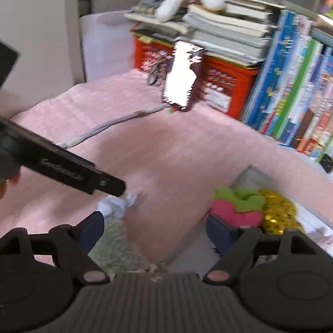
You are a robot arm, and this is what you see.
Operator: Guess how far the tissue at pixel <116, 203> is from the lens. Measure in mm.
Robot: 286 mm
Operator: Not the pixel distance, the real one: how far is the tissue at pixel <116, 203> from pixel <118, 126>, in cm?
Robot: 20.1 cm
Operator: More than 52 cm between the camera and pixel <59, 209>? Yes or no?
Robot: No
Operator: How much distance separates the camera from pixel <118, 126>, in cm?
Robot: 43.0 cm
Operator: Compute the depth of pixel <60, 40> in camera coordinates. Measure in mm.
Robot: 411 mm
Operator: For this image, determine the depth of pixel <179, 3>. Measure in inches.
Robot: 15.4 in
